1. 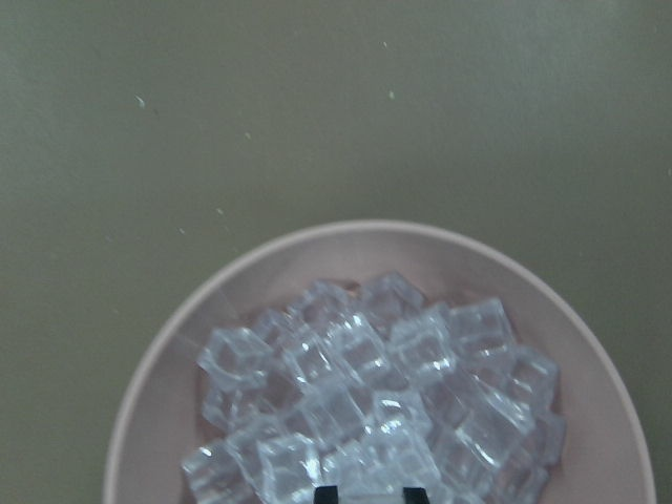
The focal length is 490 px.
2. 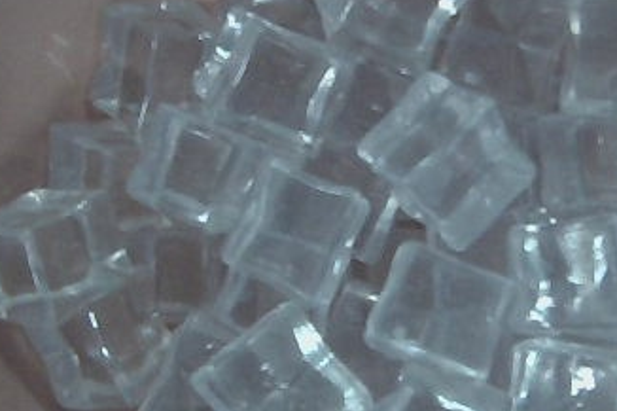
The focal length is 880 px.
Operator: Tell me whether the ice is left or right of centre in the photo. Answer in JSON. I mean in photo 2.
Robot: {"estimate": "right"}
